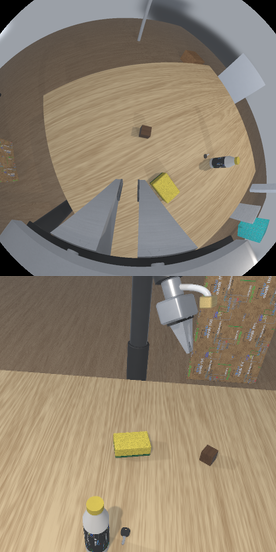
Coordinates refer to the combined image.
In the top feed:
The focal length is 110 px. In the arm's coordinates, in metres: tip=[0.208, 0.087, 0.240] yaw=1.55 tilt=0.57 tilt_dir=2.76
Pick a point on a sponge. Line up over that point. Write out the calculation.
Sponge: at (165, 187)
Spot straight below the gripper: (120, 168)
Gap right in the picture ≈ 0.140 m
Gap up in the picture ≈ -0.064 m
Picture right, in the arm's axes = (cos(yaw), sin(yaw)) = (cos(1.55), sin(1.55)) = (0.021, 1.000)
Picture up, in the arm's axes = (-sin(yaw), cos(yaw)) = (-1.000, 0.021)
Move = gap right × picture right + gap up × picture up = 0.140 × (0.021, 1.000) + (-0.064) × (-1.000, 0.021) = (0.067, 0.139) m
Target = tip + move = (0.208, 0.087) + (0.067, 0.139) = (0.275, 0.226) m
Distance to move = √(0.067² + 0.139²) = 0.154 m
Lined up to begin with (within 0.02 m)? 0.154 ≥ 0.02, so no
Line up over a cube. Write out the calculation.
Cube: at (145, 131)
Spot straight below the gripper: (120, 168)
Gap right in the picture ≈ 0.073 m
Gap up in the picture ≈ 0.119 m
Picture right, in the arm's axes = (cos(yaw), sin(yaw)) = (cos(1.55), sin(1.55)) = (0.021, 1.000)
Picture up, in the arm's axes = (-sin(yaw), cos(yaw)) = (-1.000, 0.021)
Move = gap right × picture right + gap up × picture up = 0.073 × (0.021, 1.000) + 0.119 × (-1.000, 0.021) = (-0.117, 0.075) m
Target = tip + move = (0.208, 0.087) + (-0.117, 0.075) = (0.091, 0.162) m
Distance to move = √((-0.117)² + 0.075²) = 0.139 m
Lined up to begin with (within 0.02 m)? 0.139 ≥ 0.02, so no
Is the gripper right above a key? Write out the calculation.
Key: at (205, 155)
Spot straight below the gripper: (120, 168)
Gap right in the picture ≈ 0.365 m
Gap up in the picture ≈ 0.037 m
Picture right, in the arm's axes = (cos(yaw), sin(yaw)) = (cos(1.55), sin(1.55)) = (0.021, 1.000)
Picture up, in the arm's axes = (-sin(yaw), cos(yaw)) = (-1.000, 0.021)
Move = gap right × picture right + gap up × picture up = 0.365 × (0.021, 1.000) + 0.037 × (-1.000, 0.021) = (-0.029, 0.366) m
Target = tip + move = (0.208, 0.087) + (-0.029, 0.366) = (0.179, 0.453) m
Distance to move = √((-0.029)² + 0.366²) = 0.367 m
Lined up (within 0.02 m)? 0.367 ≥ 0.02, so no
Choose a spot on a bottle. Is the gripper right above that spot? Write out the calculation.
Bottle: at (223, 161)
Spot straight below the gripper: (120, 168)
Gap right in the picture ≈ 0.392 m
Gap up in the picture ≈ 0.003 m
Picture right, in the arm's axes = (cos(yaw), sin(yaw)) = (cos(1.55), sin(1.55)) = (0.021, 1.000)
Picture up, in the arm's axes = (-sin(yaw), cos(yaw)) = (-1.000, 0.021)
Move = gap right × picture right + gap up × picture up = 0.392 × (0.021, 1.000) + 0.003 × (-1.000, 0.021) = (0.005, 0.392) m
Target = tip + move = (0.208, 0.087) + (0.005, 0.392) = (0.213, 0.479) m
Distance to move = √(0.005² + 0.392²) = 0.392 m
Lined up (within 0.02 m)? 0.392 ≥ 0.02, so no
